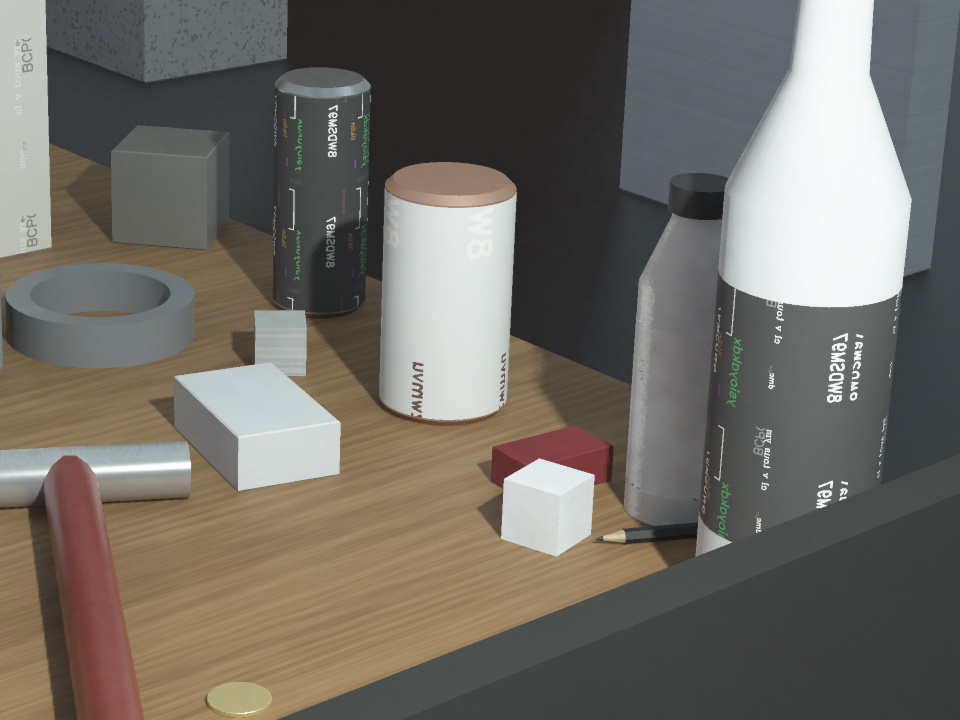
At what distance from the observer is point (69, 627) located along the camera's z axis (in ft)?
3.168

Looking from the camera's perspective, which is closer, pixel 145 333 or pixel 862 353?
pixel 862 353

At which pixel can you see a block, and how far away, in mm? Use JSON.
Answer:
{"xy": [547, 507], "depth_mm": 1084}

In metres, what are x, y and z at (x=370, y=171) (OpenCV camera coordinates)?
(-0.175, -0.301, 3.855)

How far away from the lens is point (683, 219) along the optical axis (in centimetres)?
108.4

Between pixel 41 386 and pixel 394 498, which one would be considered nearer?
pixel 394 498

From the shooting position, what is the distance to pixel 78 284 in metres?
1.355

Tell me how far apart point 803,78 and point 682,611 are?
0.328 meters

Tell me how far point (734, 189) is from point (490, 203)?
0.230 metres

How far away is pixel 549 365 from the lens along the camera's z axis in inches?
51.68

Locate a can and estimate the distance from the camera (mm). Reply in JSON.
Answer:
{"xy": [320, 191], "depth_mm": 1336}

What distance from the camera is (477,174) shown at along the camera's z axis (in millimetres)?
1219

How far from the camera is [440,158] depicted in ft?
12.925

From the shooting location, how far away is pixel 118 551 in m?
1.076

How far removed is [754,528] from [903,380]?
2.120 metres

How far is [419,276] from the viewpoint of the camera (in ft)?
3.928

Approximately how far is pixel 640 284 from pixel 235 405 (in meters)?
0.210

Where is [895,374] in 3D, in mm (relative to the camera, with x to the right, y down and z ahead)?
(533, 19, 3103)

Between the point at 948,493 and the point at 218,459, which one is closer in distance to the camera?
the point at 948,493
